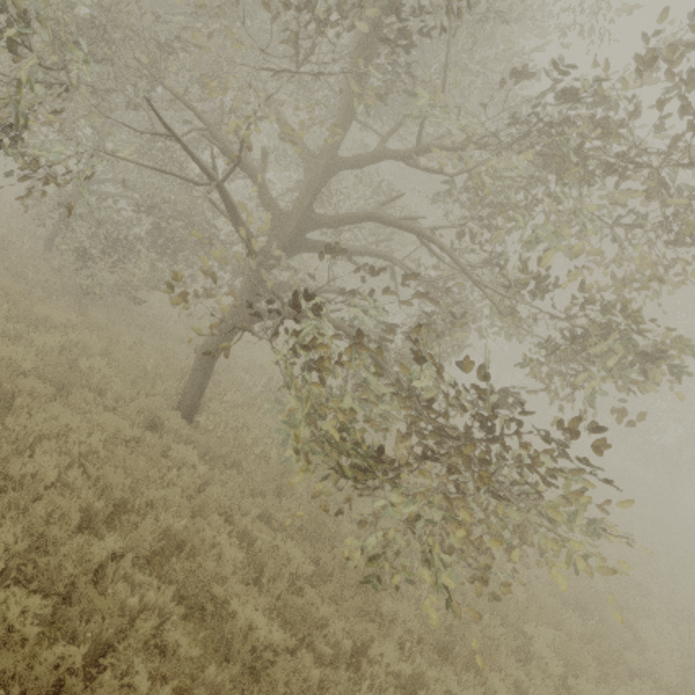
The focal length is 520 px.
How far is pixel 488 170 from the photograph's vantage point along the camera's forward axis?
6.69 meters

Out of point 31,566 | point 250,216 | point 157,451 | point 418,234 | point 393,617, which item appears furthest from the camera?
point 418,234

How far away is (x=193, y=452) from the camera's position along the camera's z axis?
26.0 feet

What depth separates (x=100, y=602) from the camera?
457cm

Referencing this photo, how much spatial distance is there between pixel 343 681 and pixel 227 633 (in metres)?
1.45

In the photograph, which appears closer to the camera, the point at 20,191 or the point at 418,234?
the point at 418,234

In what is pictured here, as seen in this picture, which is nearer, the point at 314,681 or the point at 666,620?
the point at 314,681

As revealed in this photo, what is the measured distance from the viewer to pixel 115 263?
12.6 meters

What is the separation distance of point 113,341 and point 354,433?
7.27 meters

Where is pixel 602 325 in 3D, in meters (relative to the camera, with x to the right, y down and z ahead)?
(3.24, -0.32, 7.05)

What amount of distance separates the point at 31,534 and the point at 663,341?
300 inches

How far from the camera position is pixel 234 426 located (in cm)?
1016

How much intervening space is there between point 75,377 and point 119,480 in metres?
2.72

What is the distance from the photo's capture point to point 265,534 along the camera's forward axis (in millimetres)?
7316

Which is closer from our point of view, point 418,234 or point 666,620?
point 418,234

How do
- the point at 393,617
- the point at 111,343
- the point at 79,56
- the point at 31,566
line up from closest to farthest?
1. the point at 31,566
2. the point at 79,56
3. the point at 393,617
4. the point at 111,343

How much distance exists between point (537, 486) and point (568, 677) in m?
3.35

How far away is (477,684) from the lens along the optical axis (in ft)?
22.1

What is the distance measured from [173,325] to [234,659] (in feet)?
35.6

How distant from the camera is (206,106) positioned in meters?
15.9

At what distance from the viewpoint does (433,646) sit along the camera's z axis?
732 centimetres

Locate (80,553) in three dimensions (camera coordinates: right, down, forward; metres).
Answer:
(-2.59, 1.97, 4.94)

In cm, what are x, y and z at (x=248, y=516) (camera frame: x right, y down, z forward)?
(-146, 241, 759)
